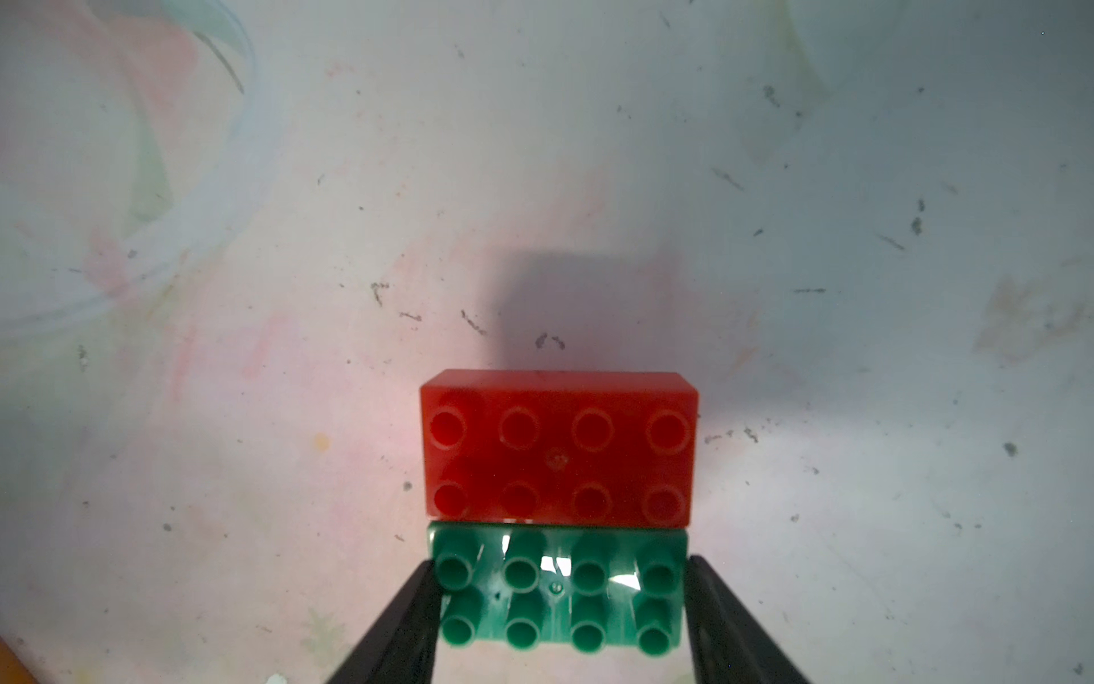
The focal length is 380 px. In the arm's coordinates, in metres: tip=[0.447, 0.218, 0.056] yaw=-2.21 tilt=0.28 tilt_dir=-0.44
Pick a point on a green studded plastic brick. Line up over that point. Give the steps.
Green studded plastic brick: pixel (556, 587)
Spot straight below the gripper: (554, 574)
Gap right in the picture ≈ 0.001 m
Gap up in the picture ≈ -0.001 m
Picture right, in the arm's axes = (cos(yaw), sin(yaw)) = (cos(-2.21), sin(-2.21)) = (-0.597, -0.803)
Picture up, in the arm's axes = (-sin(yaw), cos(yaw)) = (0.803, -0.597)
Move = gap right · picture right + gap up · picture up = 0.001 · (-0.597, -0.803) + (-0.001) · (0.803, -0.597) = (-0.001, 0.000) m
Goal = tip + move = (0.447, 0.218) + (-0.001, 0.000) = (0.446, 0.218) m
Length of the move = √((-0.001)² + 0.000²) = 0.001 m
Lined up before the move (within 0.02 m)? 0.001 < 0.02, so yes
